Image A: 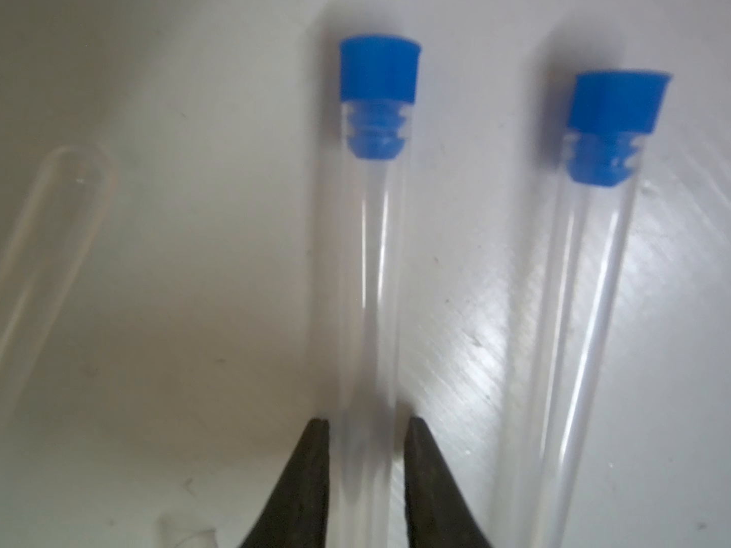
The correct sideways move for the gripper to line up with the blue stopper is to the right.
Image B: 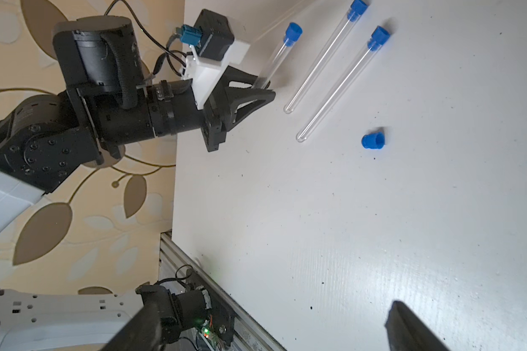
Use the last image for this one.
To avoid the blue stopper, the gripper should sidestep left.
